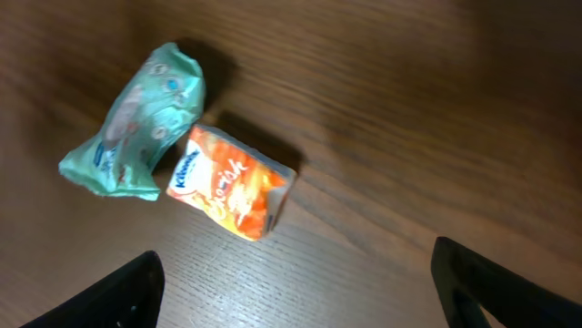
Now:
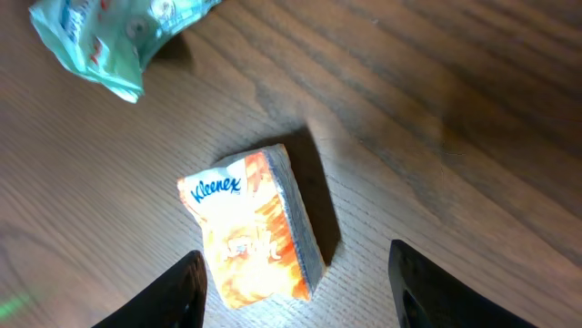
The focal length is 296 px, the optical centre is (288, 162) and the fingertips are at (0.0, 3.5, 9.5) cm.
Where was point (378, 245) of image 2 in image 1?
[317, 274]
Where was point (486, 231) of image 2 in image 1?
[395, 255]
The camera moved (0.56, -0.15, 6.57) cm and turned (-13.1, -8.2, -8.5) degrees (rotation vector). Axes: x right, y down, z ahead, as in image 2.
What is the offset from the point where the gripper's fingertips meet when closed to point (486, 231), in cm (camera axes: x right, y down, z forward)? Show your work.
Match in image 1: (395, 255)
Lens distortion: small
Without the rotation = (395, 255) rotated by (13.1, 8.2, 8.5) degrees = (428, 206)
Shift in x = 428 − 486 = -58 px
Pixels from centre = 428 − 288 = 140 px
Depth = (focal length × move right − pixels from centre × move ahead) / shift = (296 × 0.56 − 140 × 6.57) / (-58) = (165.76 − 919.8) / (-58) = -754.04 / (-58) = 13.0 cm
Right of the camera = (x − centre x) × depth / focal length = (486 − 288) × 13.0 / 296 = 8.7 cm
Down from the camera = (y − centre y) × depth / focal length = (231 − 162) × 13.0 / 296 = 3.0 cm
From the fingertips = (right, down, depth) − fingertips = (8.7, 3.0, 13.0) − (0.0, 3.5, 9.5) = (8.7, -0.5, 3.5) cm
Is that point where the fingertips would close? no
